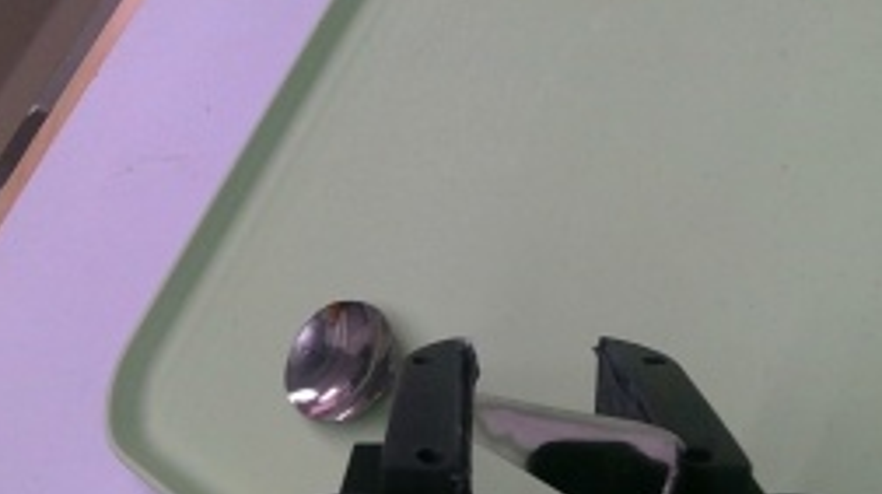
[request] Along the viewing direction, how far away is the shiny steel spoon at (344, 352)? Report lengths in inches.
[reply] 8.3 in or so.
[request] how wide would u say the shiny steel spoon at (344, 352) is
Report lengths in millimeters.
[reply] 35 mm or so.
